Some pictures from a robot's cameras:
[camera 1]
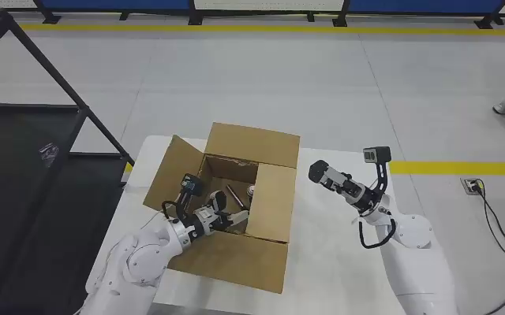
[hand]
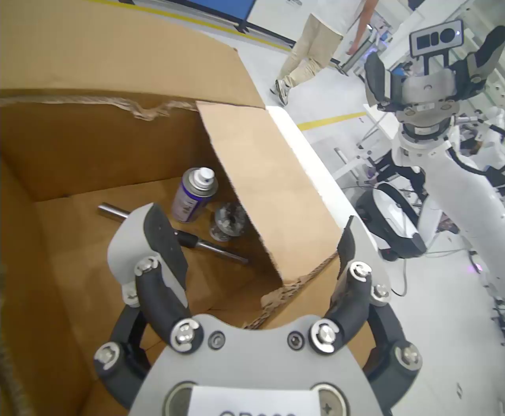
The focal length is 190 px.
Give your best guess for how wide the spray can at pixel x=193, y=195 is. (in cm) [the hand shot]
Approximately 4 cm.
